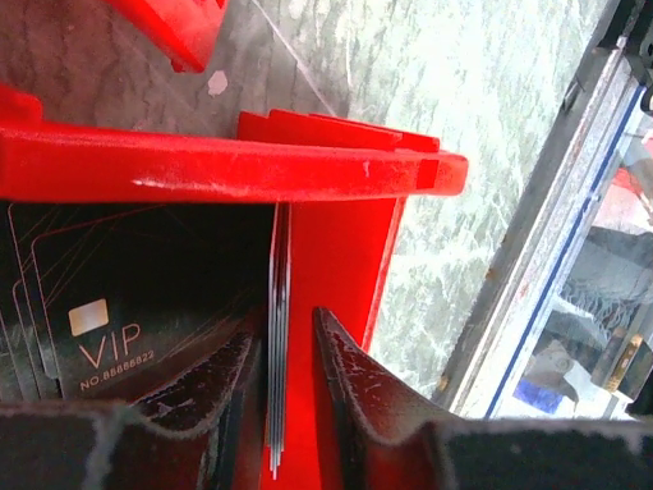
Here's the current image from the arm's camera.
Operator: Which is the more faraway one, the point at <217, 133> or the point at <630, 132>? Answer in a sentence.
Robot: That would be the point at <630, 132>.
Operator: Distance, the point at <65, 316> to the point at <257, 72>? Answer in meters. No need to be exact. Answer in a sentence.
Robot: It's about 0.10 meters.
Operator: I'd like the distance from the camera to the point at <65, 316>. Answer in meters. No need to be exact. Answer in a sentence.
Robot: It's roughly 0.14 meters from the lens.
Operator: How far does the camera sit from the point at <238, 110>? Answer in meters. No need to be exact. Tell me briefly.
Robot: 0.17 meters, roughly.
